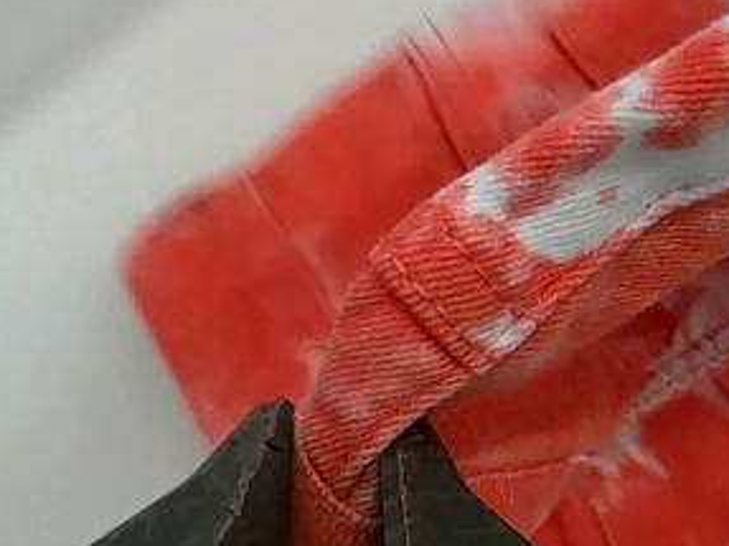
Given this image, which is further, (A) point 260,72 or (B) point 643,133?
(A) point 260,72

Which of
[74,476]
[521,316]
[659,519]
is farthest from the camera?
[74,476]

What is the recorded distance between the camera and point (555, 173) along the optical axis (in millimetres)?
132

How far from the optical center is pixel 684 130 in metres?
0.13

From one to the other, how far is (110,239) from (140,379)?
4.1 centimetres

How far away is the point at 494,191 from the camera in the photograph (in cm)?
13.2

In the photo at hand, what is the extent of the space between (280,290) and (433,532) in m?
0.16

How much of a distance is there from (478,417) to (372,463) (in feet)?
0.07

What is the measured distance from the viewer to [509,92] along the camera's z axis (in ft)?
0.83

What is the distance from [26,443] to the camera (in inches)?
10.94

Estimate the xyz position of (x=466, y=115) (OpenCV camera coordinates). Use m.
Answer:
(0.026, -0.040, 0.255)

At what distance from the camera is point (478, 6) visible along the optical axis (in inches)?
10.59

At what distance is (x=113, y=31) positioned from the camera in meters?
0.29

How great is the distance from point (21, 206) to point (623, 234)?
0.670 ft

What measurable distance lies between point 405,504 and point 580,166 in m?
0.06

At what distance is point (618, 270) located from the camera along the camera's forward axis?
5.43 inches

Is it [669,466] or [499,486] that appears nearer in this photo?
[499,486]

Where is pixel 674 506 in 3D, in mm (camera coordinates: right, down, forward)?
(73, 55, 230)

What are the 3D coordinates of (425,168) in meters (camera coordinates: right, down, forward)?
(0.016, -0.026, 0.254)

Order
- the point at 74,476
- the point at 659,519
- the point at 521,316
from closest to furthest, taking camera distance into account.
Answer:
the point at 521,316, the point at 659,519, the point at 74,476

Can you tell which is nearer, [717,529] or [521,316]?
[521,316]

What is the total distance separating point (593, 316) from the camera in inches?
5.49

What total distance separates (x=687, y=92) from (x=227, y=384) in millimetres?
155
